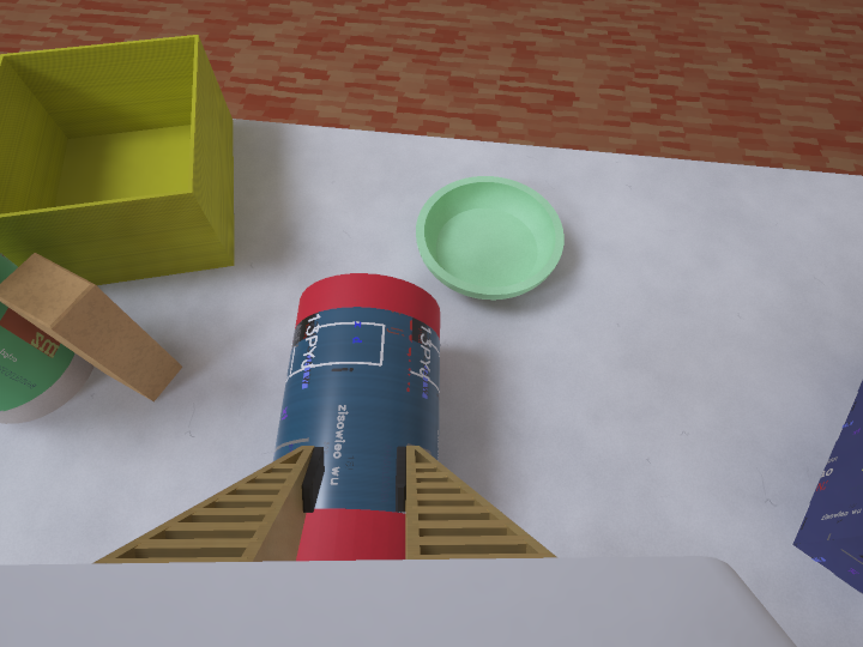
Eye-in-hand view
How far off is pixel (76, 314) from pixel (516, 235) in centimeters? about 20cm
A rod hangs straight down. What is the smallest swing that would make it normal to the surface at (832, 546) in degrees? about 90 deg
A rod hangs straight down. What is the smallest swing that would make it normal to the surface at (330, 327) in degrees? about 20 deg
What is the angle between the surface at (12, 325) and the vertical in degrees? about 0 deg
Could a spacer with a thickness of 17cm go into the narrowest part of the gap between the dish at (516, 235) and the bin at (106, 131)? no
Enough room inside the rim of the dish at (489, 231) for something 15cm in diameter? no
